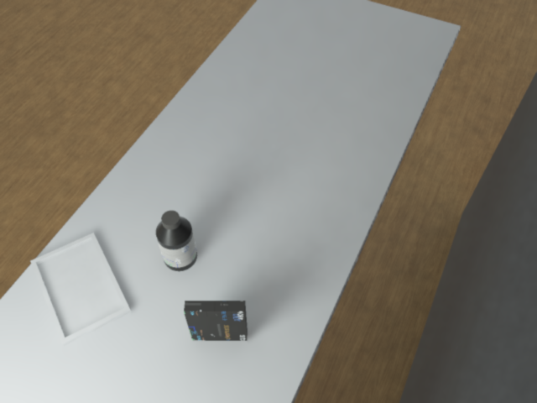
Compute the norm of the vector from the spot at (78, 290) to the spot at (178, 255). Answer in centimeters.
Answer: Approximately 19 cm.
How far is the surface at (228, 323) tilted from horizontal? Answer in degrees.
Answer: Approximately 90°.
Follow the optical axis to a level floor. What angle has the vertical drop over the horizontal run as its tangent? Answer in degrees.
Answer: Approximately 54°.
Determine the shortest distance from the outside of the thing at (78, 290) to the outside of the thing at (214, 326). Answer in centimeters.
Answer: Approximately 11 cm.
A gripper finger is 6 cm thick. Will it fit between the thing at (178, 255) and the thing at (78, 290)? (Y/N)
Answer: Y.
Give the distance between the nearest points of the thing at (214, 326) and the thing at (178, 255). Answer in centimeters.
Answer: Approximately 11 cm.
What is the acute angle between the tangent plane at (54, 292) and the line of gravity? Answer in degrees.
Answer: Approximately 90°.
